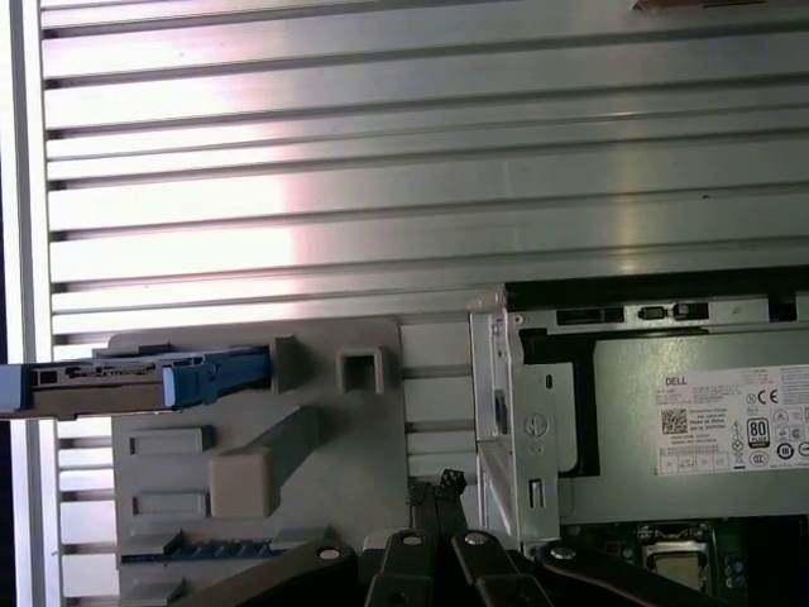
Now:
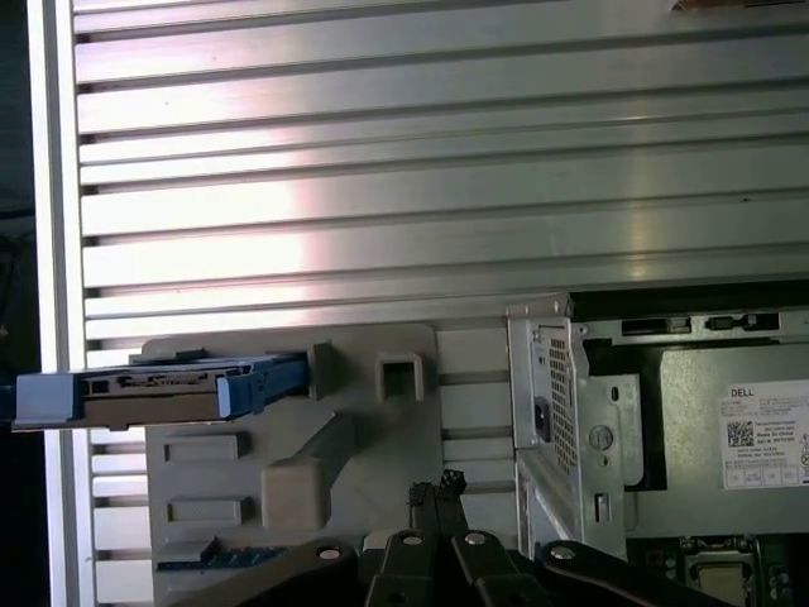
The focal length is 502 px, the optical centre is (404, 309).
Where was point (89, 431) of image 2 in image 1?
[54, 425]
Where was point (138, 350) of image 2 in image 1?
[104, 345]
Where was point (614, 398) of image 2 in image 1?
[549, 386]
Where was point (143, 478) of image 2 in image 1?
[109, 472]
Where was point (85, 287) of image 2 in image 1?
[52, 282]
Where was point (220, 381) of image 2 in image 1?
[166, 371]
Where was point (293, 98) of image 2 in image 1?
[263, 94]
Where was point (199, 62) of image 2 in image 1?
[166, 59]
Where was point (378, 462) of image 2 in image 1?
[342, 455]
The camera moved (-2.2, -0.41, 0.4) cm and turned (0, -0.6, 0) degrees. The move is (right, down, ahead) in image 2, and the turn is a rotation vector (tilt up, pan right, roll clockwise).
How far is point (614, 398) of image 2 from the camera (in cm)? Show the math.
Match in image 1: (549, 386)
Lens distortion: small
Without the rotation = (549, 386) rotated by (0, 0.6, 0) degrees = (555, 386)
Shift in x = 555 − 614 = -59 px
Pixels from centre = 555 − 404 = 151 px
Depth = (focal length × move right − pixels from centre × move ahead) ÷ shift = (502 × (-2.2) − 151 × 0.4) ÷ (-59) = (-1104.4 − 60.4) ÷ (-59) = -1164.8 ÷ (-59) = 19.7 cm
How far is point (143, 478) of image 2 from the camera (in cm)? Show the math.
Match in image 1: (109, 472)
Lens distortion: small
Without the rotation = (109, 472) rotated by (0, 0.6, 0) degrees = (116, 471)
Shift in x = 116 − 143 = -27 px
Pixels from centre = 116 − 404 = -288 px
Depth = (focal length × move right − pixels from centre × move ahead) ÷ shift = (502 × (-2.2) − (-288) × 0.4) ÷ (-27) = (-1104.4 − (-115.2)) ÷ (-27) = -989.2 ÷ (-27) = 36.6 cm
